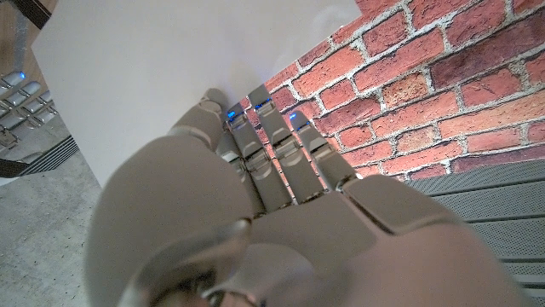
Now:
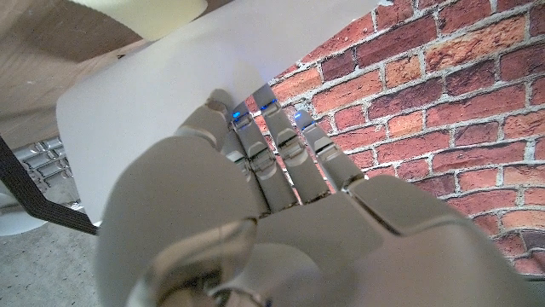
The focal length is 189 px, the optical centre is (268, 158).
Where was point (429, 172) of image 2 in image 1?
[508, 16]
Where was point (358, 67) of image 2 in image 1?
out of view
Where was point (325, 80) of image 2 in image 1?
out of view
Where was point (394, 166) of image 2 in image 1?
[443, 26]
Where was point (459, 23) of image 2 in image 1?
out of view
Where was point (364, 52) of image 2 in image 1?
out of view
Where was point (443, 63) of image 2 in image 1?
out of view
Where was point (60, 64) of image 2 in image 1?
out of view
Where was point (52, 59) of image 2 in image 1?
out of view
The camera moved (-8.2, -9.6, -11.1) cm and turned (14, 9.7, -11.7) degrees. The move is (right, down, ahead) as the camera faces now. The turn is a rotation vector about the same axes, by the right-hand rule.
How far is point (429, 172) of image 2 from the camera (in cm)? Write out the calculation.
Same point in image 1: (508, 16)
Lens distortion: small, but non-square pixels can throw off triangulation
Depth ≈ 59.2 cm
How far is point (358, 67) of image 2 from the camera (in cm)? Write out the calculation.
Same point in image 1: out of view, so can't triangulate
Depth ≈ 53.7 cm
